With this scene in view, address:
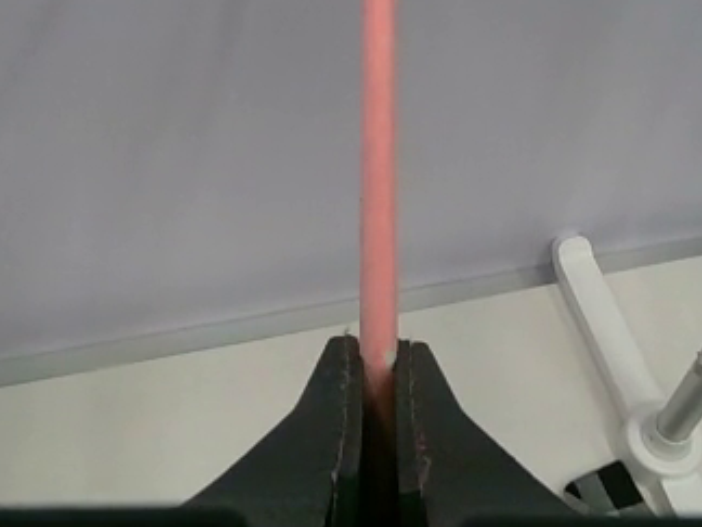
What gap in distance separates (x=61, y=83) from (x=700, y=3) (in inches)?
14.94

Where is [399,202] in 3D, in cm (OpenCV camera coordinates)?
(3.5, -4.4, 60.6)

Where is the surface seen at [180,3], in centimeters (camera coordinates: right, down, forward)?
(-8.6, -13.2, 43.0)

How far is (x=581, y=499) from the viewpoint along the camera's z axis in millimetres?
78

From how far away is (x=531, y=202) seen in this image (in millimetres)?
643

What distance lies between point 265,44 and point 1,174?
6.85 inches

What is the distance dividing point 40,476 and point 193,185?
0.767 feet

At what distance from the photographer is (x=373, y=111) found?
141 millimetres

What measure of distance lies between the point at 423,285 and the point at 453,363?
0.258 feet

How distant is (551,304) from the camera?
2.249 ft

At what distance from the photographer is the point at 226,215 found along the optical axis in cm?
57.4

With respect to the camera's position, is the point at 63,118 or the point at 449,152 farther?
the point at 449,152

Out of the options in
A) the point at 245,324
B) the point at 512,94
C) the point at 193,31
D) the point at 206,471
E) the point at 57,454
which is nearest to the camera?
the point at 206,471

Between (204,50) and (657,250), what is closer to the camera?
(204,50)

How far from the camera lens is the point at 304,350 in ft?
2.159

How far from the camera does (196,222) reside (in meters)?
0.572

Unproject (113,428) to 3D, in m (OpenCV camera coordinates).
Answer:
(-0.170, 0.118, 0.617)

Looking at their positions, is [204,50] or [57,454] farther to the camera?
[57,454]

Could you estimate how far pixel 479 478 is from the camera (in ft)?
0.284

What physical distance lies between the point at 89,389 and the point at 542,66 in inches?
15.63

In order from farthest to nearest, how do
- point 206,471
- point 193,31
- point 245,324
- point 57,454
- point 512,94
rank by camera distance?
point 245,324 > point 57,454 > point 512,94 > point 193,31 > point 206,471

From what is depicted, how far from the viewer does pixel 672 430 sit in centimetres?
55.6

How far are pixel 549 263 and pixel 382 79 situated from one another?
0.591 meters
